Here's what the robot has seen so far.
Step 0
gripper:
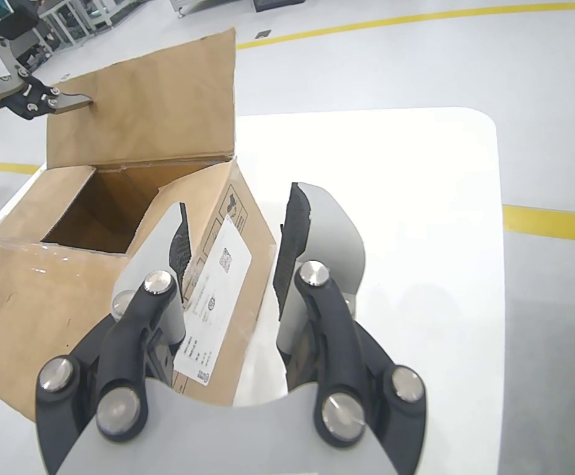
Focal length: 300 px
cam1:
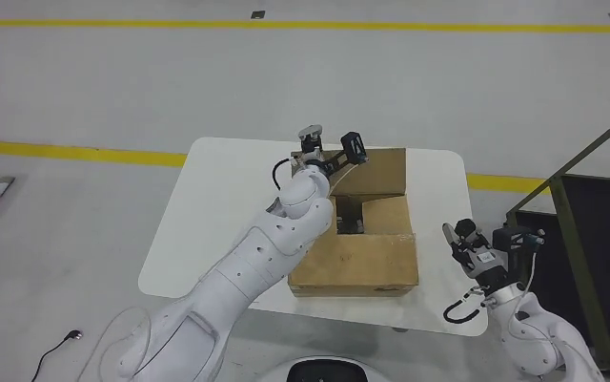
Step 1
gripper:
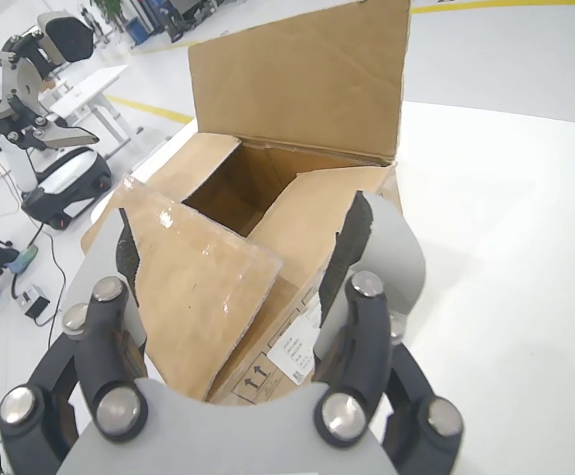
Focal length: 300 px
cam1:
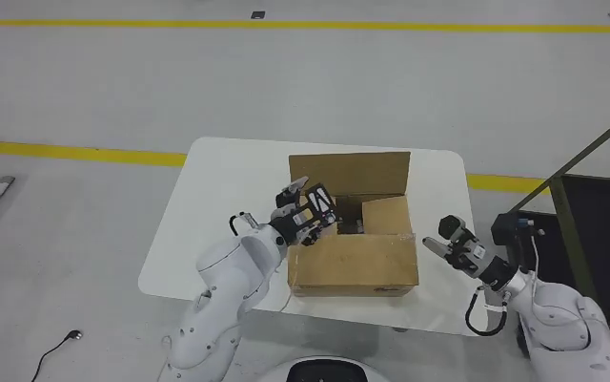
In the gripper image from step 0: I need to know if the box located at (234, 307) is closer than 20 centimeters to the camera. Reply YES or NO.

NO

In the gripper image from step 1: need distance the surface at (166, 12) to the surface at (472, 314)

Roughly 603.7 centimeters in a straight line.

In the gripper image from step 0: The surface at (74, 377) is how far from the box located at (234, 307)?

Estimated: 22.1 centimeters.

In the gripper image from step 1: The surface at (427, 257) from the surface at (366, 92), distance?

About 21.2 centimeters, straight-line.

